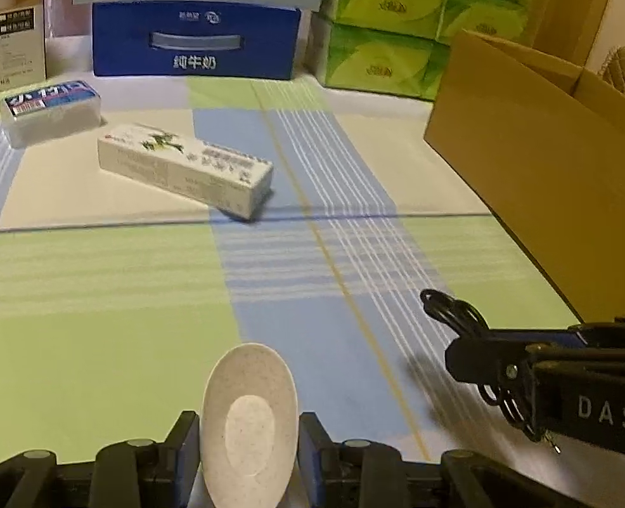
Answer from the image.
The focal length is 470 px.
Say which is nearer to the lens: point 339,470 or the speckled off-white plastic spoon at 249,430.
The closer one is point 339,470.
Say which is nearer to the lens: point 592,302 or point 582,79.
The closer one is point 592,302.
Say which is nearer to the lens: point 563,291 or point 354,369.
The closer one is point 354,369.
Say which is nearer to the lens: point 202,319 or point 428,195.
The closer one is point 202,319.
